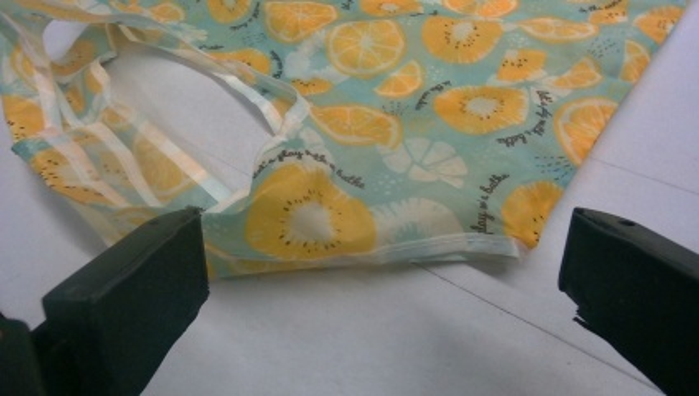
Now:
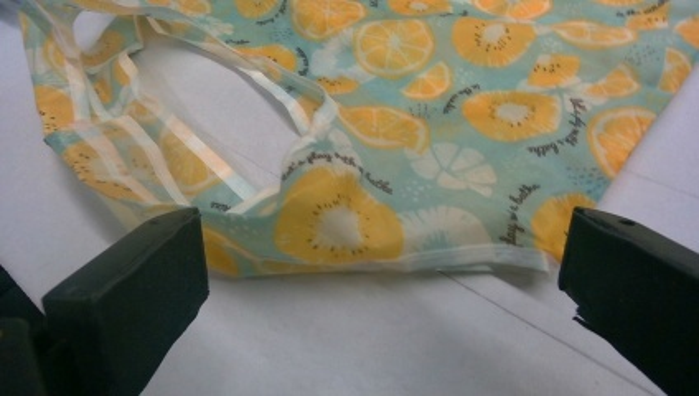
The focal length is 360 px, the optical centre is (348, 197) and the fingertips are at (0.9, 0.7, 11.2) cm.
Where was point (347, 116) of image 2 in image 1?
[319, 115]
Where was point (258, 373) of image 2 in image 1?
[236, 373]
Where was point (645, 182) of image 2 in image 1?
[610, 168]
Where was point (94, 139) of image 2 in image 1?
[64, 146]
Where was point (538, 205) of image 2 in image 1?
[507, 194]
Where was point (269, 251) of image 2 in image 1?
[242, 249]
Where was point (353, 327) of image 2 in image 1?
[330, 322]
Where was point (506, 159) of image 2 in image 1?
[477, 150]
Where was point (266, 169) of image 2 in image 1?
[241, 170]
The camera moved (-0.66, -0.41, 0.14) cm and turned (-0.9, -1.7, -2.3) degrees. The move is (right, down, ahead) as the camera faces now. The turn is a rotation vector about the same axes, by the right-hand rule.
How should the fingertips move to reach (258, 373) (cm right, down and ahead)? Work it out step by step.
Same point in image 1: (236, 373)
Lens distortion: small
Corrected for the turn = (236, 373) rotated by (0.9, 1.7, 2.3) degrees = (242, 360)
Parallax in x = 242 - 258 = -16 px
Pixels from centre = 242 - 348 = -106 px
Depth = (focal length * move right - pixels from centre * move ahead) / parallax = (360 * (-0.66) - (-106) * 0.14) / (-16) = (-237.6 - (-14.84)) / (-16) = -222.76 / (-16) = 13.9 cm
Right of the camera = (x - centre x) * depth / focal length = (258 - 348) * 13.9 / 360 = -3.5 cm
Down from the camera = (y - centre y) * depth / focal length = (373 - 197) * 13.9 / 360 = 6.8 cm
Offset = (right, down, depth) - fingertips = (-3.5, 6.8, 13.9) - (0.9, 0.7, 11.2) = (-4.4, 6.1, 2.7) cm
Between the fingers? no
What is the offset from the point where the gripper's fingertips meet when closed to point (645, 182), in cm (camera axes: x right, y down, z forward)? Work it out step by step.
Same point in image 1: (610, 168)
Lens distortion: small
Corrected for the turn = (610, 168) rotated by (0.9, 1.7, 2.3) degrees = (628, 173)
Parallax in x = 628 - 645 = -17 px
Pixels from centre = 628 - 348 = 280 px
Depth = (focal length * move right - pixels from centre * move ahead) / parallax = (360 * (-0.66) - 280 * 0.14) / (-17) = (-237.6 - 39.2) / (-17) = -276.8 / (-17) = 16.3 cm
Right of the camera: about 13.6 cm
Down from the camera: about -0.7 cm
Offset = (right, down, depth) - fingertips = (13.6, -0.7, 16.3) - (0.9, 0.7, 11.2) = (12.7, -1.4, 5.1) cm
Between the fingers? no
